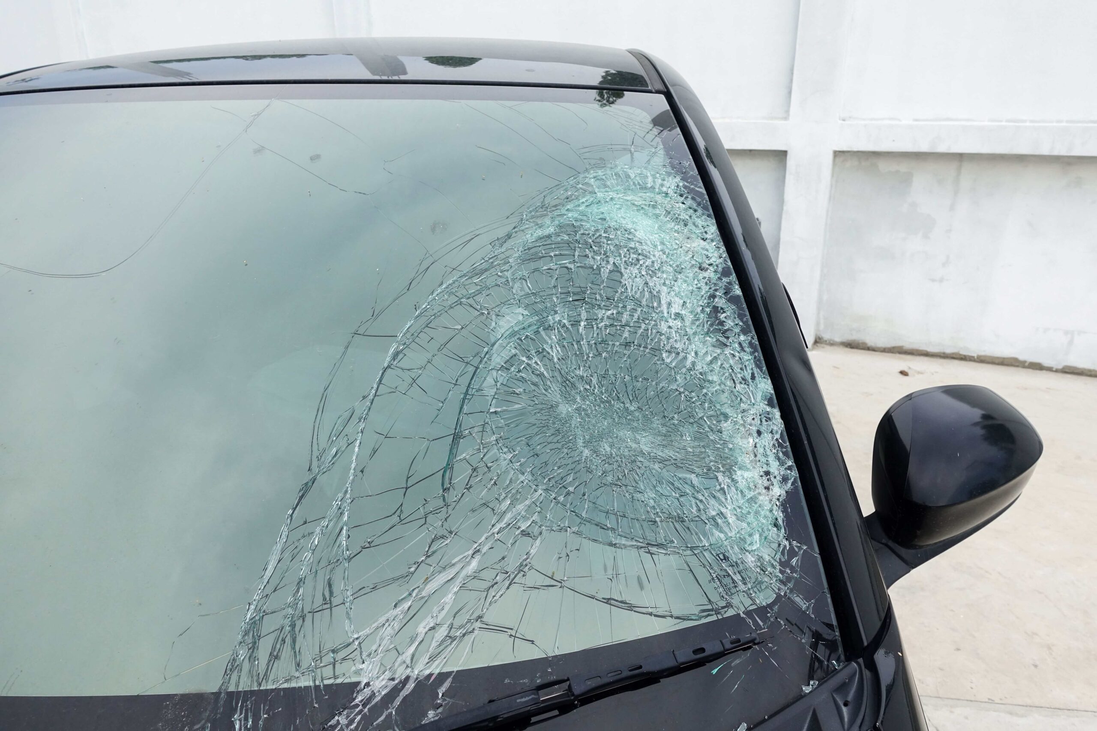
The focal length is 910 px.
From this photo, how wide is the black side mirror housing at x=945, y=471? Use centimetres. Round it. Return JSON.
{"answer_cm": 23}

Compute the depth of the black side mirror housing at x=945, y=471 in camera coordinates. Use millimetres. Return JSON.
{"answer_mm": 1012}

